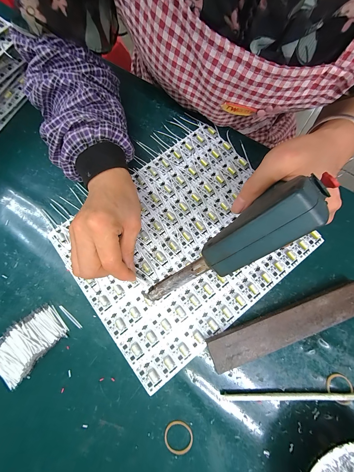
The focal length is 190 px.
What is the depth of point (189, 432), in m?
0.21
